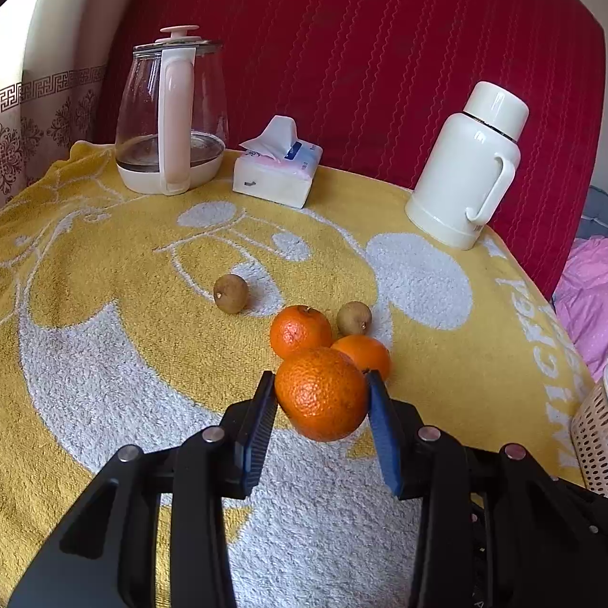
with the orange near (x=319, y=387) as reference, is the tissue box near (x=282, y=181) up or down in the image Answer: Up.
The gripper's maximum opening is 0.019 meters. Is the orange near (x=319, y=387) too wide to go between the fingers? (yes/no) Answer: Yes.
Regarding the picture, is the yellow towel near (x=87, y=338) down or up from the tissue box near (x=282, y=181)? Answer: Down.
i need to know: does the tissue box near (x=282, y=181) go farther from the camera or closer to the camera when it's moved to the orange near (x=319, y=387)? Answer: Closer.
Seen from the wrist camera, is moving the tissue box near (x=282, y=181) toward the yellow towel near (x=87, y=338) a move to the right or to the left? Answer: Left.
